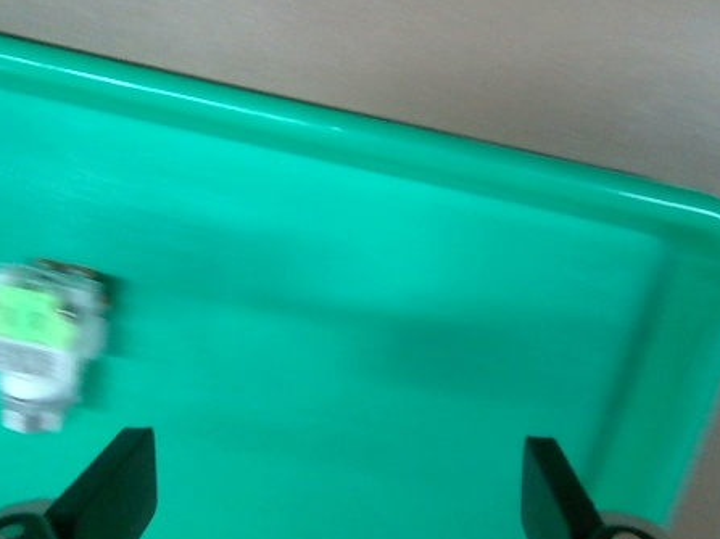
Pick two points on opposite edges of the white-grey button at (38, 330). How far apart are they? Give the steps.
Real size ~ 6.6 cm
Edge pixels: (29, 431), (45, 261)
Size in the image = sqrt((45 - 29)**2 + (431 - 261)**2) = 171 px
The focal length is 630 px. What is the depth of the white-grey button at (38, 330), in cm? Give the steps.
Depth = focal length * real size / size in the image = 630 * 6.6 / 171 = 24.3 cm
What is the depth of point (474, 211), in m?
0.24
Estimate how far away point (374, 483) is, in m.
0.27
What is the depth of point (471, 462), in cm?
26.6
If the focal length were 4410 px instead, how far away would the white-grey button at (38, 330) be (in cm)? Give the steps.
Depth = focal length * real size / size in the image = 4410 * 6.6 / 171 = 170.2 cm
